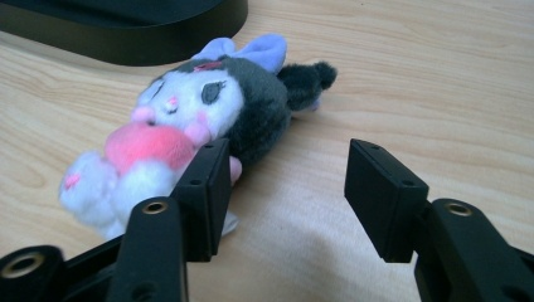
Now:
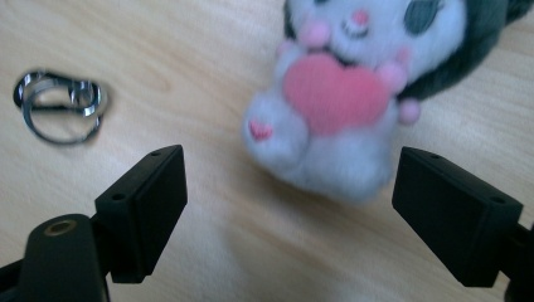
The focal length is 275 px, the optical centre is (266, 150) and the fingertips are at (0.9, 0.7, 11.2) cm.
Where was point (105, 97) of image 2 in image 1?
out of view
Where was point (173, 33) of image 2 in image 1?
[64, 142]
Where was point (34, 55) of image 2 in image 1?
out of view
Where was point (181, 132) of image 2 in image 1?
[40, 224]
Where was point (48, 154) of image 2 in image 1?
out of view
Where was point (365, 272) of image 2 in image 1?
out of view
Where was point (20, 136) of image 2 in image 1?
out of view
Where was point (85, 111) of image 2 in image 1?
out of view
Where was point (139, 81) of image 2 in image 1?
[15, 180]
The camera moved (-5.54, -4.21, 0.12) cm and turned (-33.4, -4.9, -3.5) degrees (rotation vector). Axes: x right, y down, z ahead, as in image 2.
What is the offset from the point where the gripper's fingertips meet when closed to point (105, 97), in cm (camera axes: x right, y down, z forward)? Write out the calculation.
In image 1: out of view, so can't triangulate
Depth by eye ≈ 13.2 cm
Right of the camera = (x - centre x) × depth / focal length = (105 - 266) × 13.2 / 275 = -7.7 cm
Down from the camera = (y - centre y) × depth / focal length = (97 - 150) × 13.2 / 275 = -2.5 cm
From the fingertips = (right, down, depth) - fingertips = (-7.7, -2.5, 13.2) - (0.9, 0.7, 11.2) = (-8.6, -3.2, 2.0) cm
Between the fingers? no
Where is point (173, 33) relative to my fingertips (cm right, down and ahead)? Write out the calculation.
In image 1: (64, 142)
Lens distortion: small
Corrected for the turn = (64, 142) rotated by (33.4, 4.9, 3.5) degrees = (64, -51)
Disparity in x = 64 - 173 = -109 px
Pixels from centre = 64 - 266 = -202 px
Depth = (focal length × move right - pixels from centre × move ahead) / disparity = (275 × (-5.54) - (-202) × 0.12) / (-109) = (-1523.5 - (-24.24)) / (-109) = -1499.26 / (-109) = 13.8 cm
Right of the camera = (x - centre x) × depth / focal length = (173 - 266) × 13.8 / 275 = -4.7 cm
Down from the camera = (y - centre y) × depth / focal length = (33 - 150) × 13.8 / 275 = -5.9 cm
From the fingertips = (right, down, depth) - fingertips = (-4.7, -5.9, 13.8) - (0.9, 0.7, 11.2) = (-5.6, -6.6, 2.6) cm
Between the fingers? no
